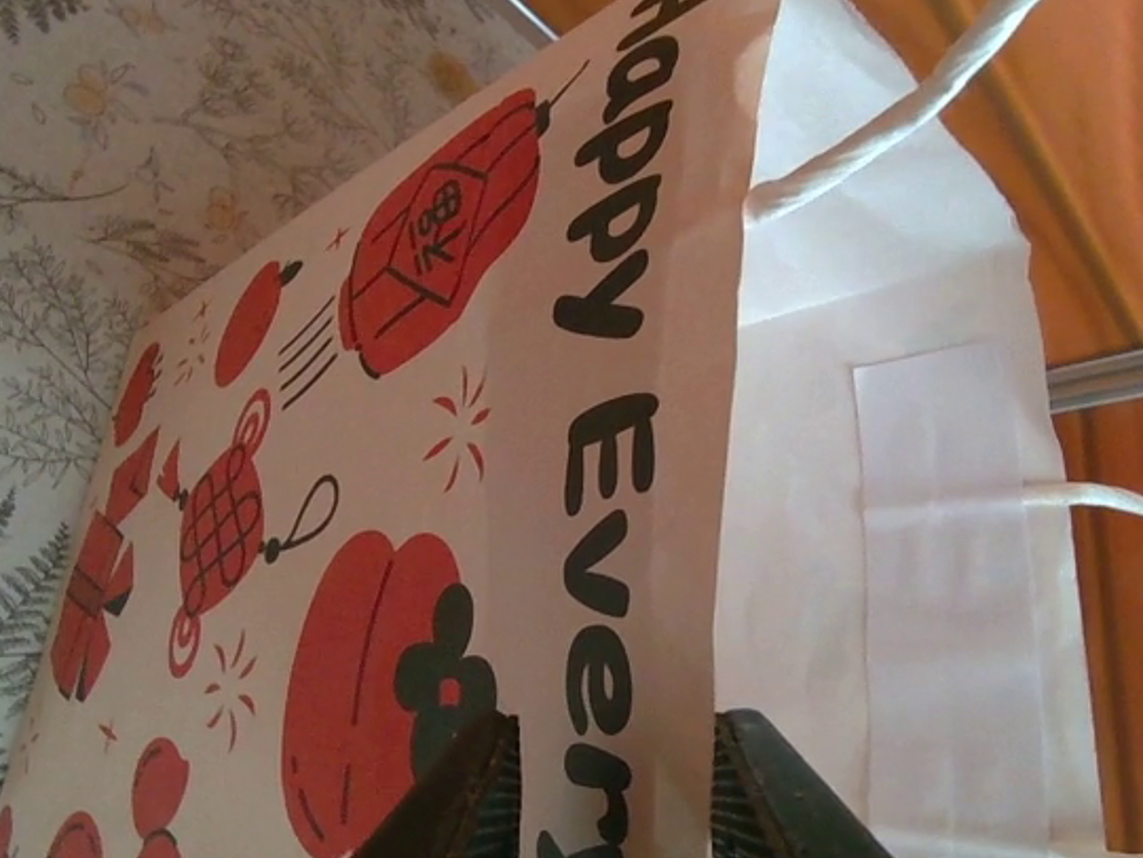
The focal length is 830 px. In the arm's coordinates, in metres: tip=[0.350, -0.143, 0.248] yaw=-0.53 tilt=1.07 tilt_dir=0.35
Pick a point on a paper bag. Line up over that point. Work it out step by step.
Paper bag: pixel (425, 495)
Where the gripper would land: (348, 734)
Error right in the picture ≈ 0.000 m
Error up in the picture ≈ 0.037 m
Picture right, in the arm's axes = (cos(yaw), sin(yaw)) = (cos(-0.53), sin(-0.53)) = (0.863, -0.506)
Picture up, in the arm's axes = (-sin(yaw), cos(yaw)) = (0.506, 0.863)
Move = error right × picture right + error up × picture up = 0.000 × (0.863, -0.506) + 0.037 × (0.506, 0.863) = (0.019, 0.032) m
Goal = tip + move = (0.350, -0.143) + (0.019, 0.032) = (0.369, -0.111) m
Distance to move = √(0.019² + 0.032²) = 0.037 m
Already lined up (within 0.02 m)? 0.037 ≥ 0.02, so no
